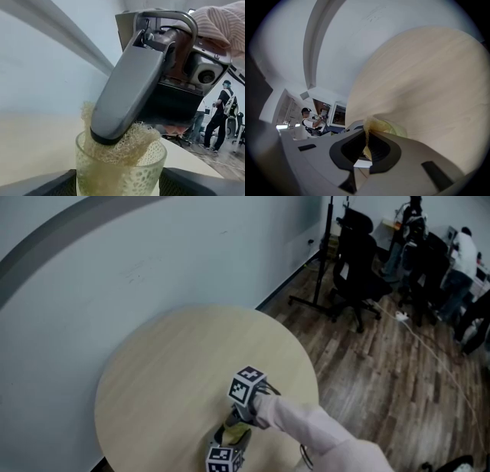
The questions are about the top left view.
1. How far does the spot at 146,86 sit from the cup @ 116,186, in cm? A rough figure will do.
7 cm
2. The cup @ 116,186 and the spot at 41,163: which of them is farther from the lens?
the spot at 41,163
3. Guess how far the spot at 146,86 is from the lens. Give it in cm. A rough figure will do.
8 cm
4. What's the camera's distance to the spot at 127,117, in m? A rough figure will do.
0.07 m
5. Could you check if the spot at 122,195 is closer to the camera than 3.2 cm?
no
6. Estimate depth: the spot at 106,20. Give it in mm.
1432 mm
